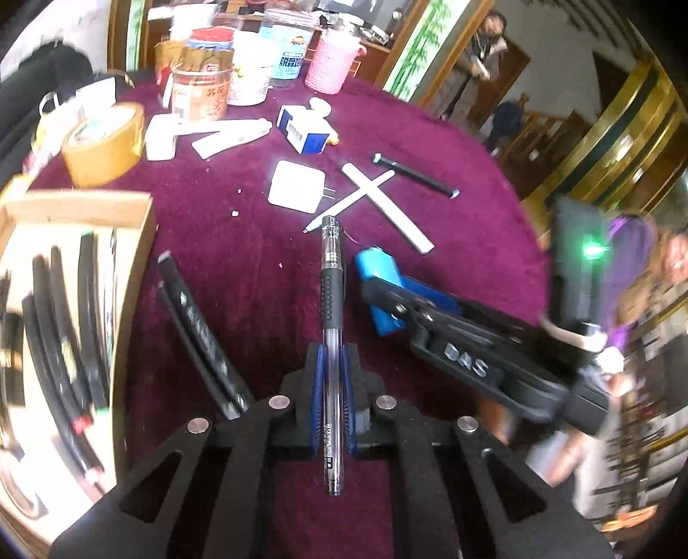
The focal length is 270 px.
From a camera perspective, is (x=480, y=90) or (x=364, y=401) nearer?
(x=364, y=401)

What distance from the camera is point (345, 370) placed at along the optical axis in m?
0.100

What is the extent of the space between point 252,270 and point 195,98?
0.777ft

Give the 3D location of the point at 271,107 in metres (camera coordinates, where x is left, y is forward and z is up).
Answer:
(0.096, 0.348, 0.279)

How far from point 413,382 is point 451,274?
0.143 metres

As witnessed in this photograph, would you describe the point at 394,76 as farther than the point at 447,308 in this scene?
Yes

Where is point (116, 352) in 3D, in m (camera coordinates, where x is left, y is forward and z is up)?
(0.115, 0.104, -0.037)

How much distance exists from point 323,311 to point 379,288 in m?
0.059

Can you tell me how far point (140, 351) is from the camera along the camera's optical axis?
0.472 ft

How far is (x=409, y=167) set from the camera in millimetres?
356

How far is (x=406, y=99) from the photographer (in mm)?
1155

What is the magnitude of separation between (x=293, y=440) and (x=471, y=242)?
35.9cm

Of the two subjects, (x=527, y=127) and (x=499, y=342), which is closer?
(x=499, y=342)

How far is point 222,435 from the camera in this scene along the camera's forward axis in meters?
0.065

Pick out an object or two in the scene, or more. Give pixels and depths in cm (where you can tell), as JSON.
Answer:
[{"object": "brown tape roll", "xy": [103, 142]}, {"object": "round maroon-clothed table", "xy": [452, 164], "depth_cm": 46.5}]

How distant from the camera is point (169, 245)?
189 millimetres

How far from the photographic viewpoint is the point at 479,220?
382 millimetres

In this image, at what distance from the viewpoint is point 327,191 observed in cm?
28.0
